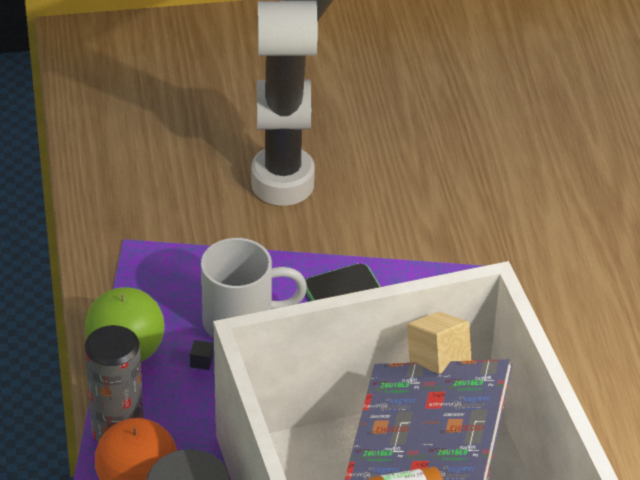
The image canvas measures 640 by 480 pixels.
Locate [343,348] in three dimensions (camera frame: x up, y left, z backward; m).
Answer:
(-0.107, -0.023, -2.169)

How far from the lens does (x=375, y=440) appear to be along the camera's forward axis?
2095 millimetres

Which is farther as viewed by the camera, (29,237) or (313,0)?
(29,237)

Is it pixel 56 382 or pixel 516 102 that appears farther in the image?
pixel 56 382

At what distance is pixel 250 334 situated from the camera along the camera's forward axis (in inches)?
83.24

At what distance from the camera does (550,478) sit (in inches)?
83.78

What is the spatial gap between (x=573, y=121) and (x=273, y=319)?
619 millimetres

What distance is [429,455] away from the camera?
2.058m

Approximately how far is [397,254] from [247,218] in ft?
0.571

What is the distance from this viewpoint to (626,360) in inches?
91.10

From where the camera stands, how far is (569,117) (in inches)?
101.73

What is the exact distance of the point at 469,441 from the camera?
204.9 centimetres

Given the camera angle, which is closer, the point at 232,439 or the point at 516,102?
the point at 232,439

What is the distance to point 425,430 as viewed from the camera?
6.818 feet

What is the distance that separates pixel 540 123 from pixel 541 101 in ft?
0.128

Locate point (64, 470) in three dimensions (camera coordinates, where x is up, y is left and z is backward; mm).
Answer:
(-348, 386, -3330)

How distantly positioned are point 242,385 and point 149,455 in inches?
5.33
